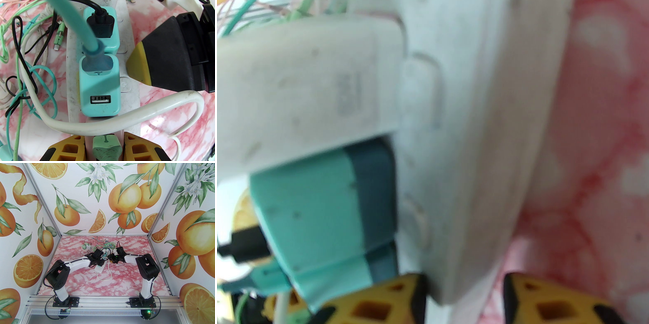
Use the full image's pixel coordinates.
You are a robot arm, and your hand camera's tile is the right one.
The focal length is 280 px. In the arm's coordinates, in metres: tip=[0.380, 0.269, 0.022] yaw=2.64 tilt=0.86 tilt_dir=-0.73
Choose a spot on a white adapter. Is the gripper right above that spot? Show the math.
White adapter: at (299, 87)
Where the gripper would land: (471, 289)
Gap right in the picture ≈ -0.009 m
Gap up in the picture ≈ 0.073 m
Picture right, in the arm's axes = (cos(yaw), sin(yaw)) = (cos(2.64), sin(2.64)) = (-0.877, 0.481)
Picture up, in the arm's axes = (-sin(yaw), cos(yaw)) = (-0.481, -0.877)
Move = gap right × picture right + gap up × picture up = -0.009 × (-0.877, 0.481) + 0.073 × (-0.481, -0.877) = (-0.027, -0.068) m
New position = tip + move = (0.380, 0.269) + (-0.027, -0.068) = (0.353, 0.201) m
Distance to move = √((-0.027)² + (-0.068)²) = 0.073 m
Lined up (within 0.02 m)? 0.073 ≥ 0.02, so no
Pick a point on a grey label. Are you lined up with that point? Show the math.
Grey label: at (348, 93)
Where the gripper would land: (471, 289)
Gap right in the picture ≈ -0.010 m
Gap up in the picture ≈ 0.070 m
Picture right, in the arm's axes = (cos(yaw), sin(yaw)) = (cos(2.64), sin(2.64)) = (-0.877, 0.481)
Picture up, in the arm's axes = (-sin(yaw), cos(yaw)) = (-0.481, -0.877)
Move = gap right × picture right + gap up × picture up = -0.010 × (-0.877, 0.481) + 0.070 × (-0.481, -0.877) = (-0.025, -0.066) m
New position = tip + move = (0.380, 0.269) + (-0.025, -0.066) = (0.355, 0.203) m
Distance to move = √((-0.025)² + (-0.066)²) = 0.071 m
Lined up (within 0.02 m)? 0.071 ≥ 0.02, so no
